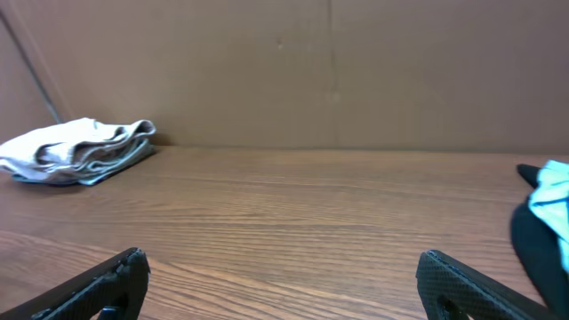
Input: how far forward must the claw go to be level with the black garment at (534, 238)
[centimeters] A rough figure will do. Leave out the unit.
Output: 19
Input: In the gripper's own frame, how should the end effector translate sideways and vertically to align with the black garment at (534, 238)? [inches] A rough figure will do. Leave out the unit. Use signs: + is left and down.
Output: -11, 6
